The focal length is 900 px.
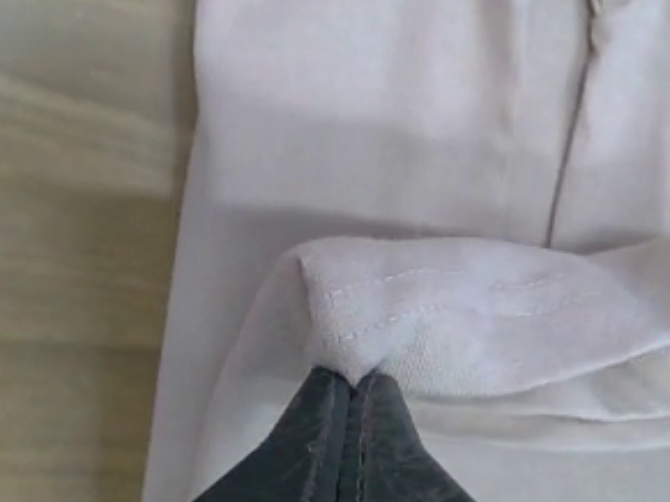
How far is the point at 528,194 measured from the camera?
0.818 feet

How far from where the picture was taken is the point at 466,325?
183 mm

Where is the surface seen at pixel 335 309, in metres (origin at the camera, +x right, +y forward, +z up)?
(0.000, 0.167, -0.011)

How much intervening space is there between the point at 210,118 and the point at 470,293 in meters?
0.07

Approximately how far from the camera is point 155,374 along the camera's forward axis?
223 mm

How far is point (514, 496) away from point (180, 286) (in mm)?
109

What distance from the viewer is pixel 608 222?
258 mm

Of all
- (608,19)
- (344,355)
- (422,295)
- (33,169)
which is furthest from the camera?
(608,19)

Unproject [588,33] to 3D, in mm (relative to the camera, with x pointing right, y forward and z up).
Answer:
(71, 250, 61)

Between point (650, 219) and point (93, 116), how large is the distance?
15.9 centimetres

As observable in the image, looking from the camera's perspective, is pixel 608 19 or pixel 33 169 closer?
pixel 33 169

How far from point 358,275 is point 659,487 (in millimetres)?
138

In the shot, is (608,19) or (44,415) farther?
(608,19)

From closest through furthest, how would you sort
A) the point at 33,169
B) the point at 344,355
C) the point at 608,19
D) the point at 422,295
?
the point at 344,355
the point at 422,295
the point at 33,169
the point at 608,19

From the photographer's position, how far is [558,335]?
0.639 ft

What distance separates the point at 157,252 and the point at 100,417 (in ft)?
0.14

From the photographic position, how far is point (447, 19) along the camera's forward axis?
230 mm

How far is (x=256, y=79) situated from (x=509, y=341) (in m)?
0.09

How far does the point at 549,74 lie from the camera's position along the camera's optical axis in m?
0.25

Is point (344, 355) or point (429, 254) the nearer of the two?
point (344, 355)

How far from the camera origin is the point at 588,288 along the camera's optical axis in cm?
21.0

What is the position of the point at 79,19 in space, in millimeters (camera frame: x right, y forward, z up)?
(-57, 207, 51)

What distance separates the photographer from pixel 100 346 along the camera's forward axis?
0.22 m
